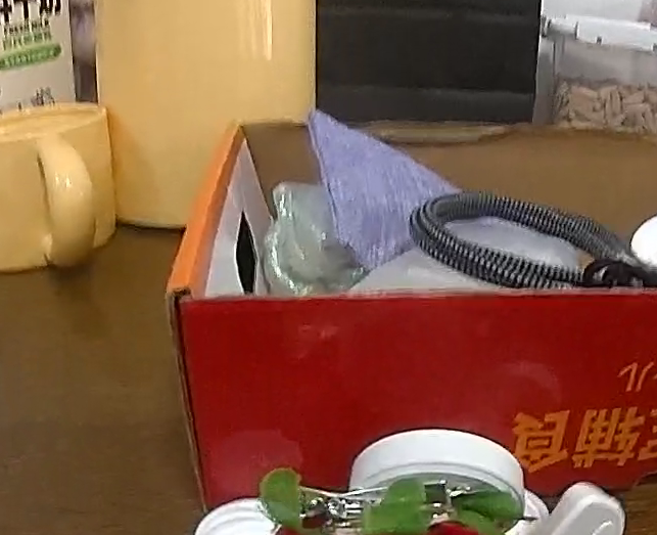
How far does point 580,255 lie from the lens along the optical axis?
0.968 ft

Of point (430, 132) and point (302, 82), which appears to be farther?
point (302, 82)

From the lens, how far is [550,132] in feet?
1.324

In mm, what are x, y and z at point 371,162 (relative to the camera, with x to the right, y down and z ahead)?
(18, -46, 333)

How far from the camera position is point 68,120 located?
45.7 centimetres

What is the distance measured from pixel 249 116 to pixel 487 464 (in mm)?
332

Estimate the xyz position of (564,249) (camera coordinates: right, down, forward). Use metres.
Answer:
(0.095, -0.009, 0.300)

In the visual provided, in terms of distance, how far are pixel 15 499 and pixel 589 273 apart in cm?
20.4

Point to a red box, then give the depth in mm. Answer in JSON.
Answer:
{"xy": [595, 380], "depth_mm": 198}

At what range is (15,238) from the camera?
0.405 meters

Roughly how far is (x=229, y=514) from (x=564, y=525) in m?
0.092

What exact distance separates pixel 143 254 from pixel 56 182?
74mm

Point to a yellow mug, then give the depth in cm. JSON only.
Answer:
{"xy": [32, 183], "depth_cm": 39.2}

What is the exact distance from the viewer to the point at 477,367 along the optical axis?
194 mm

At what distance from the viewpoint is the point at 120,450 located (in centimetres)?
25.0

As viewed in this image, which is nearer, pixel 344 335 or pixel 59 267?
pixel 344 335

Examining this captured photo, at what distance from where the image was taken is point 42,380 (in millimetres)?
297

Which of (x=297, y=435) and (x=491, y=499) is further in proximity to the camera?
(x=297, y=435)

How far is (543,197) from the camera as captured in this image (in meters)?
0.417
